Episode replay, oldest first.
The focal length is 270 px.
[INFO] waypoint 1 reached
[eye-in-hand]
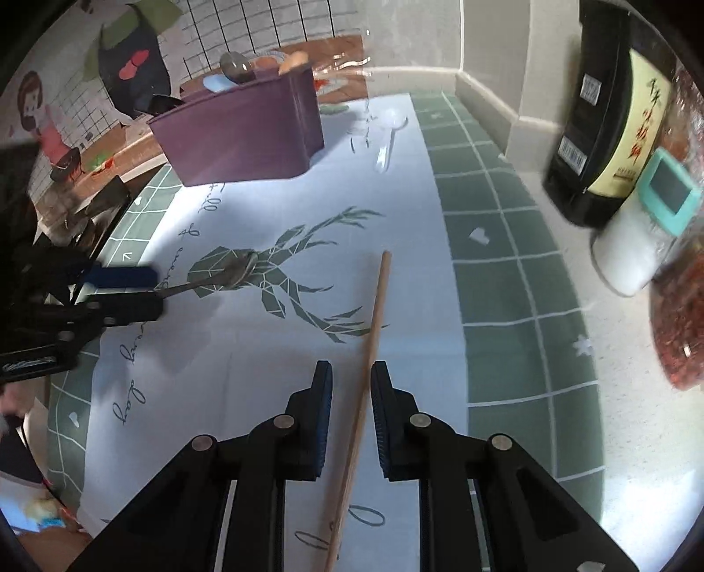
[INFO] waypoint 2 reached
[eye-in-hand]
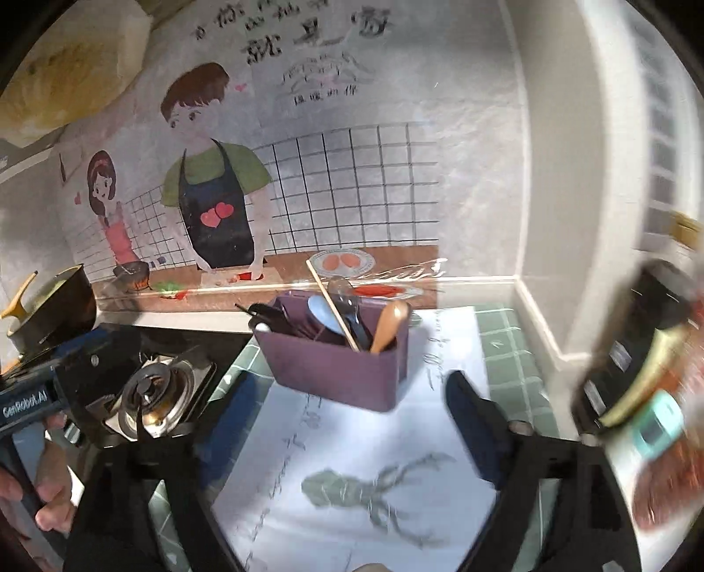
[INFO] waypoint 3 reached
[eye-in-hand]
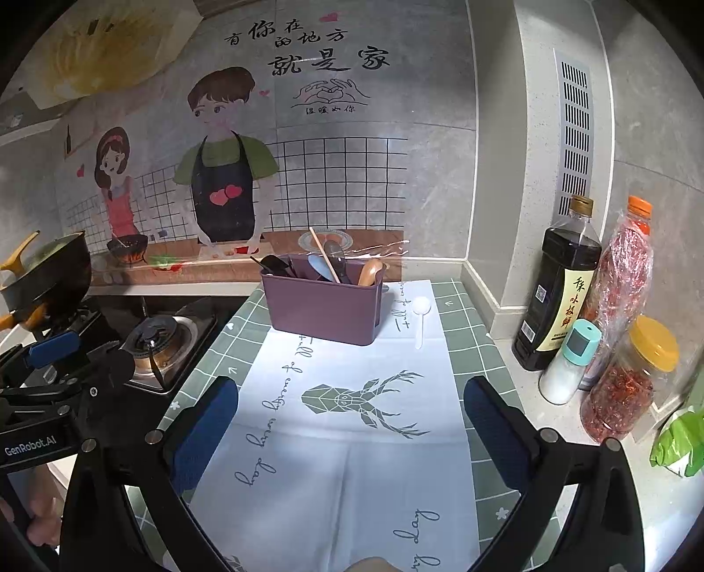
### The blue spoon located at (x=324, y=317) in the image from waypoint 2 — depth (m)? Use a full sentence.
The blue spoon located at (x=324, y=317) in the image from waypoint 2 is at a depth of 0.317 meters.

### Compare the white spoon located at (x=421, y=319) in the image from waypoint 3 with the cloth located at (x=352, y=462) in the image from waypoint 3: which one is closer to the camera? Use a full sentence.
Measured from the camera, the closer of the white spoon located at (x=421, y=319) in the image from waypoint 3 and the cloth located at (x=352, y=462) in the image from waypoint 3 is the cloth.

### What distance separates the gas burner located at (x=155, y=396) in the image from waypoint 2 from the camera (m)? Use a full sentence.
The scene depth at the gas burner located at (x=155, y=396) in the image from waypoint 2 is 0.324 meters.

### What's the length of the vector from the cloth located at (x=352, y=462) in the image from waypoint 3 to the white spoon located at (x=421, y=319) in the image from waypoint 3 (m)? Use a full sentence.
From the cloth located at (x=352, y=462) in the image from waypoint 3 to the white spoon located at (x=421, y=319) in the image from waypoint 3 it is 0.286 meters.

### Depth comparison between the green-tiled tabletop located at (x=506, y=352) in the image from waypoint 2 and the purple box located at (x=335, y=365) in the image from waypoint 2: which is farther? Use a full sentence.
Of the green-tiled tabletop located at (x=506, y=352) in the image from waypoint 2 and the purple box located at (x=335, y=365) in the image from waypoint 2, the one sitting further away is the green-tiled tabletop.

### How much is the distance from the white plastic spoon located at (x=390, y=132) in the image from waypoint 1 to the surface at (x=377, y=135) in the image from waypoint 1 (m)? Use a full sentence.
The vector from the white plastic spoon located at (x=390, y=132) in the image from waypoint 1 to the surface at (x=377, y=135) in the image from waypoint 1 has a length of 0.015 meters.

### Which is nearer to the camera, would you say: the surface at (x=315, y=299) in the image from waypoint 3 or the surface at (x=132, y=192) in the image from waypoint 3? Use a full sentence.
Of the surface at (x=132, y=192) in the image from waypoint 3 and the surface at (x=315, y=299) in the image from waypoint 3, the one nearer the lens is the surface at (x=315, y=299) in the image from waypoint 3.

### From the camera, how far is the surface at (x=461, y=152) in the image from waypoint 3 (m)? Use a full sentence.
Relative to the camera, the surface at (x=461, y=152) in the image from waypoint 3 sits at a depth of 0.451 meters.

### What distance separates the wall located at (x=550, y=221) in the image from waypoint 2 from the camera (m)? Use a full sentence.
The wall located at (x=550, y=221) in the image from waypoint 2 is at a depth of 0.276 meters.

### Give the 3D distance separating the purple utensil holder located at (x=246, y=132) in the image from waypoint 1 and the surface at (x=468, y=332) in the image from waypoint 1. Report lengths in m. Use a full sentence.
Between the purple utensil holder located at (x=246, y=132) in the image from waypoint 1 and the surface at (x=468, y=332) in the image from waypoint 1, the distance is 0.240 meters.

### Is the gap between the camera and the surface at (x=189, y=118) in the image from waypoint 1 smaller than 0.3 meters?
Yes.

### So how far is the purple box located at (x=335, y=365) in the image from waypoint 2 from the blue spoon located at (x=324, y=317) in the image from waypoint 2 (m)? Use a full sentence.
Taking depth into account, the purple box located at (x=335, y=365) in the image from waypoint 2 and the blue spoon located at (x=324, y=317) in the image from waypoint 2 are 0.060 meters apart.

